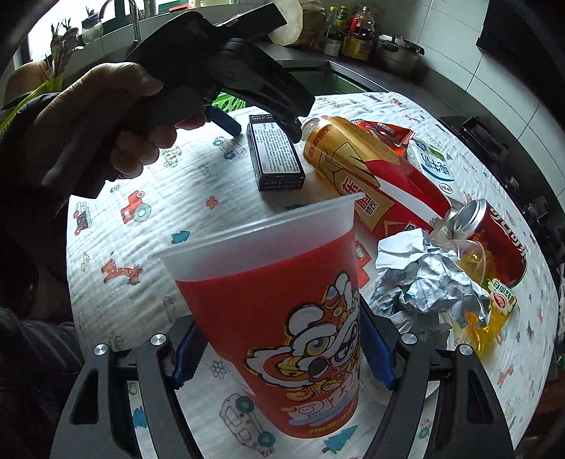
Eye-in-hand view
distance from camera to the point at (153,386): 4.8 cm.
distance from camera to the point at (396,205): 14.5 cm.
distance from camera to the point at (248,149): 23.8 cm.
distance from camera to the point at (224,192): 20.3 cm.
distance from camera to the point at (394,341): 7.2 cm.
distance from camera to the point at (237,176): 21.4 cm.
